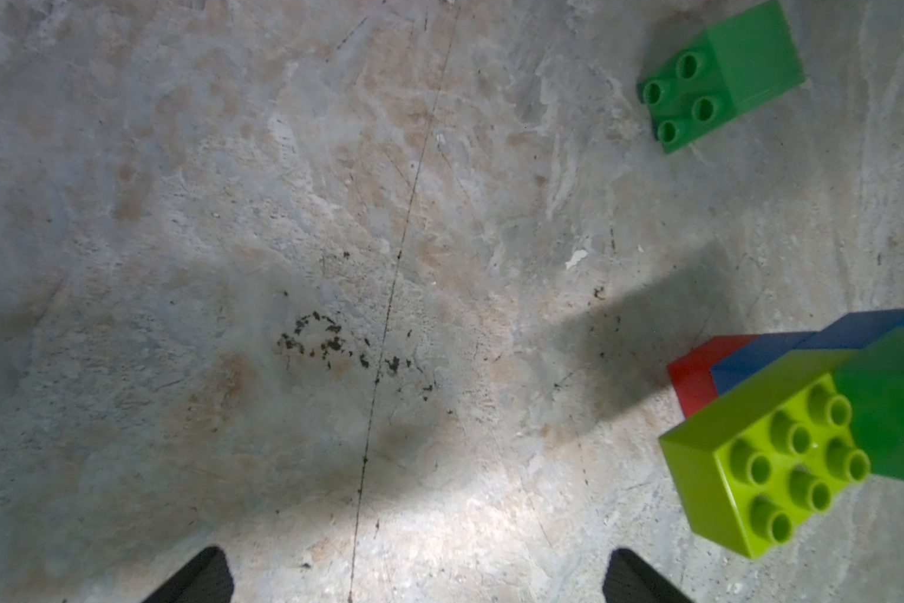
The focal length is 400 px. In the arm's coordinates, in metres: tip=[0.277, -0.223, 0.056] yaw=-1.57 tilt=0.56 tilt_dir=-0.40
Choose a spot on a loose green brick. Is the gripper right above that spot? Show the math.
Loose green brick: at (723, 74)
Going straight down, the gripper lands at: (385, 493)
Offset right in the picture ≈ 0.123 m
Offset up in the picture ≈ 0.143 m
Picture right, in the arm's axes = (cos(yaw), sin(yaw)) = (cos(-1.57), sin(-1.57)) = (0.001, -1.000)
Picture up, in the arm's axes = (-sin(yaw), cos(yaw)) = (1.000, 0.001)
Move = offset right × picture right + offset up × picture up = 0.123 × (0.001, -1.000) + 0.143 × (1.000, 0.001) = (0.143, -0.123) m
Target = tip + move = (0.277, -0.223) + (0.143, -0.123) = (0.420, -0.346) m
Length of the move = √(0.143² + (-0.123)²) = 0.189 m
Lined up (within 0.02 m)? 0.189 ≥ 0.02, so no
